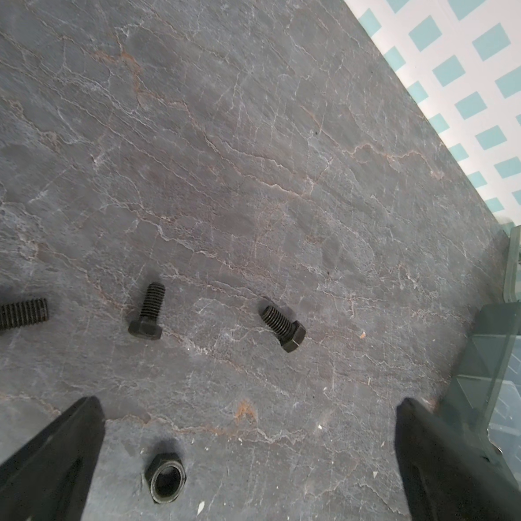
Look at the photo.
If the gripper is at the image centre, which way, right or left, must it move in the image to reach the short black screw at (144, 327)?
Left
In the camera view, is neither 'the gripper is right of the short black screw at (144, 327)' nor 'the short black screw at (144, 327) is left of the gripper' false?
Yes
